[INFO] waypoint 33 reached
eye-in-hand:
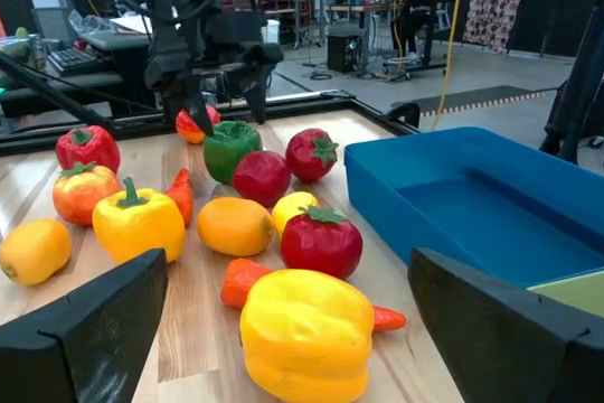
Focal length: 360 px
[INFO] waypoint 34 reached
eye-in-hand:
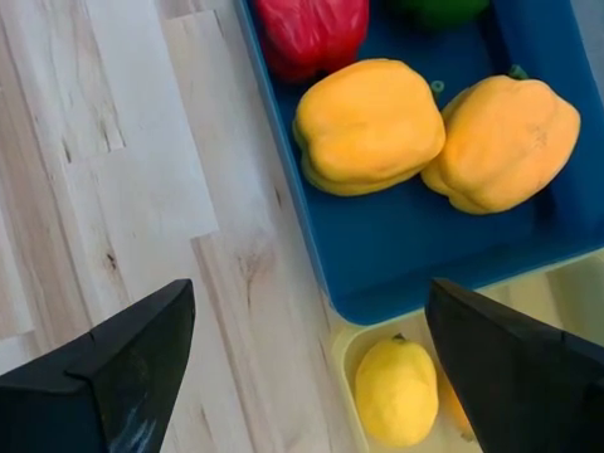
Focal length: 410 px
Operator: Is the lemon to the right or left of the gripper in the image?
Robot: right
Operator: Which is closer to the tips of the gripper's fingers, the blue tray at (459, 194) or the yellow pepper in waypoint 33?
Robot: the yellow pepper
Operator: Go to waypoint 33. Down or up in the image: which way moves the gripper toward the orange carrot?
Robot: down
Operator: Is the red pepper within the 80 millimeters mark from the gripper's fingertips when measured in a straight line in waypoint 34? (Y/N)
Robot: N
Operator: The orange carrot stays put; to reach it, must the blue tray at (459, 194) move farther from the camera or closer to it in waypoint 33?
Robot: closer
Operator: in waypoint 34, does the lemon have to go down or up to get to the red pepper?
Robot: up
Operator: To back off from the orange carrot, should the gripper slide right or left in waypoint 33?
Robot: left
